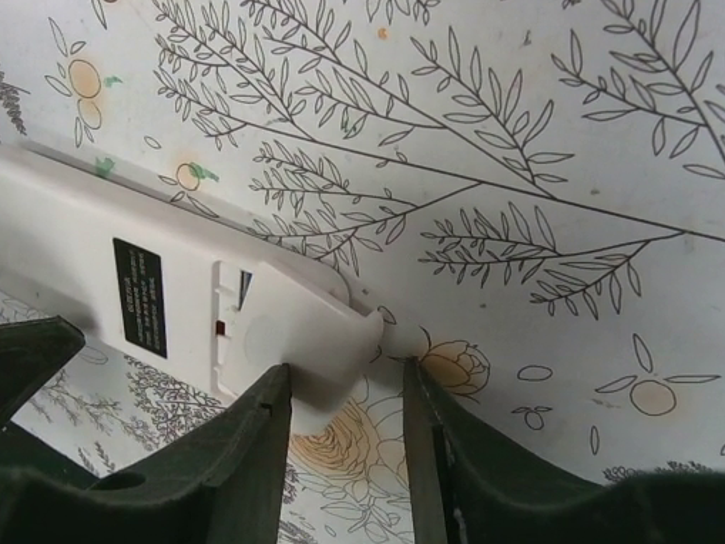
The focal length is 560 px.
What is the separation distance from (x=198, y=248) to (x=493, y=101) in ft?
0.266

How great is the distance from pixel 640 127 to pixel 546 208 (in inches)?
0.89

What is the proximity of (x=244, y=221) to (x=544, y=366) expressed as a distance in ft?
0.289

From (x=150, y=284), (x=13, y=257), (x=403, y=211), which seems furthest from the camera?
(x=13, y=257)

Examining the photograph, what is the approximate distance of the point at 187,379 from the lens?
0.170 meters

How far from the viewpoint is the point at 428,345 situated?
145 millimetres

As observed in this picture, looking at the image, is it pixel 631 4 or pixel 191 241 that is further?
pixel 191 241

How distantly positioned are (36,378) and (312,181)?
0.104 m

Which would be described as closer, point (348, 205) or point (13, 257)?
point (348, 205)

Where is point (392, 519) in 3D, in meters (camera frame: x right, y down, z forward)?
(0.010, 0.081, 0.179)

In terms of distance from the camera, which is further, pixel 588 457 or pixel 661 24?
pixel 588 457

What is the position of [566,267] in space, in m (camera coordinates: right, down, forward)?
(0.043, -0.001, 0.120)

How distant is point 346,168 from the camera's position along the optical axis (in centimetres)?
13.5

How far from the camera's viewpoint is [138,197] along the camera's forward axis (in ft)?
0.531

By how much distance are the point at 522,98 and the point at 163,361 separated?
0.126 meters

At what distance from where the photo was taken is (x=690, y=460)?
0.124 meters

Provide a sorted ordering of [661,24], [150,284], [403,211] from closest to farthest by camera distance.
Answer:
[661,24] < [403,211] < [150,284]

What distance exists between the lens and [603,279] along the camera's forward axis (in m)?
0.117

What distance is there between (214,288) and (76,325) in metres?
0.067

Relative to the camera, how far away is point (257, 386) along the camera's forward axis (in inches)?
4.84

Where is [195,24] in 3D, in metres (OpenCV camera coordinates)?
(-0.041, -0.060, 0.139)

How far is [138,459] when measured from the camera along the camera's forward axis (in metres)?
0.242

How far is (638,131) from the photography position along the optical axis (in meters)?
0.104
